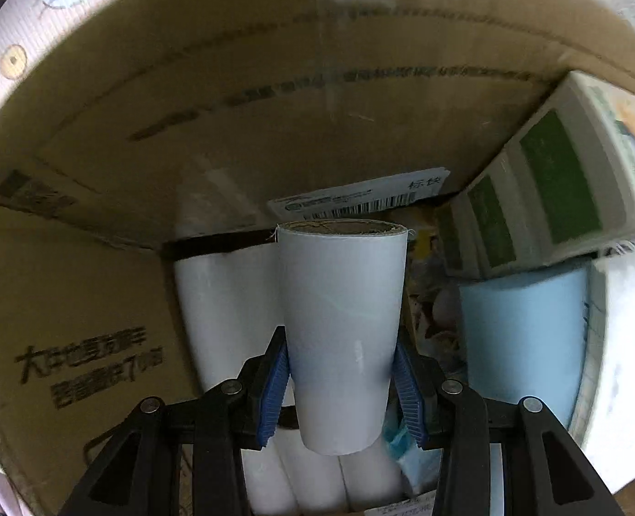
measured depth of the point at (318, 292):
0.086 metres
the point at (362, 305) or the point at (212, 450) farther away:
the point at (362, 305)
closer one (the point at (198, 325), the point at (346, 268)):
the point at (346, 268)
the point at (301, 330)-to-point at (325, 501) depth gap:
0.071 metres
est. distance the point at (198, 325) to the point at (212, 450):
0.139 metres
